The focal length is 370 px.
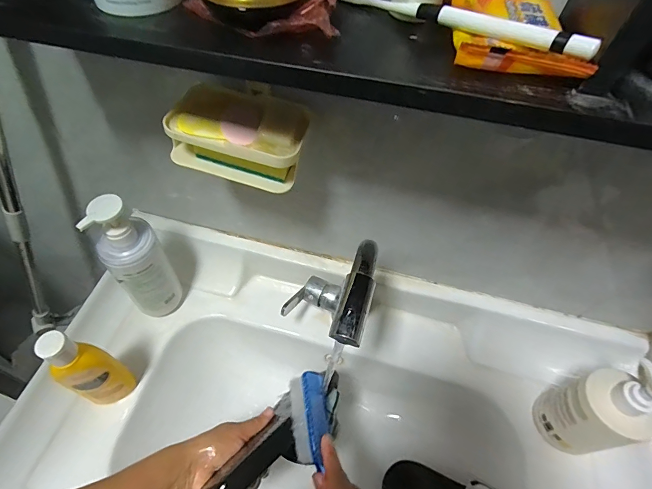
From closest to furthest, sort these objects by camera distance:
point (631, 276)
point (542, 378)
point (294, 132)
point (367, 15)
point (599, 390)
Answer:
point (367, 15)
point (294, 132)
point (599, 390)
point (631, 276)
point (542, 378)

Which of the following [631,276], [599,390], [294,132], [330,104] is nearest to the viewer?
[294,132]

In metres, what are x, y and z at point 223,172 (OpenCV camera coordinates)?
(-0.108, -0.075, 0.376)

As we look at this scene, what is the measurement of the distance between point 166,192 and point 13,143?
25.4cm

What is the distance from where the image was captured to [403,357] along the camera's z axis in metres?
0.605

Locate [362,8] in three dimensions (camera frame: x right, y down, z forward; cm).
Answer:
(2.7, -18.2, 29.1)

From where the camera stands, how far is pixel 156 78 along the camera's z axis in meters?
0.400

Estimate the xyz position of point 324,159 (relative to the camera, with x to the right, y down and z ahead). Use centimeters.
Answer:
(-0.4, -10.5, 46.0)

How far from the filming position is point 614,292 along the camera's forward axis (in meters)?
0.550

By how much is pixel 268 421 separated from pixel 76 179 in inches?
19.48

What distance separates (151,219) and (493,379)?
630 millimetres

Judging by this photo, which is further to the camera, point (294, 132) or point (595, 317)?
point (595, 317)

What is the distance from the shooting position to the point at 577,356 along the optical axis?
1.919 ft

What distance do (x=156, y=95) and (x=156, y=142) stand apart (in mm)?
87

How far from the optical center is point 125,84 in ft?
1.368

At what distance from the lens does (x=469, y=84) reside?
234 millimetres

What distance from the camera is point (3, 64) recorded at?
419 mm

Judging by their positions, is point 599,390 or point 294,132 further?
point 599,390

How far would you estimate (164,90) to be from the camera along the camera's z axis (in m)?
0.412

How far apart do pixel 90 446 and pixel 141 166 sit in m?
0.413

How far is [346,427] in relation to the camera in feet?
2.090

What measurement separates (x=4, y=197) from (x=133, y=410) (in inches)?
15.11

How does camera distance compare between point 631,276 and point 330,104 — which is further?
point 631,276
